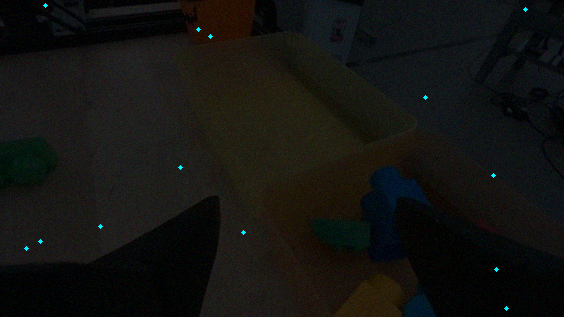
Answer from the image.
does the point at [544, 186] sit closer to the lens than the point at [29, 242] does No.
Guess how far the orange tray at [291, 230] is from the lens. Approx. 0.262 m.
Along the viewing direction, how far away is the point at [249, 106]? Approx. 0.396 m.
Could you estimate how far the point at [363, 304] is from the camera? Approx. 0.193 m.
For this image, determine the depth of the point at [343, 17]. Approx. 1.943 m.
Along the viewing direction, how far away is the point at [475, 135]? Approx. 1.770 m.
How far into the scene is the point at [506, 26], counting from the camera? Approx. 2.012 m.
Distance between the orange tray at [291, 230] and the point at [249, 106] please Approx. 0.200 m.
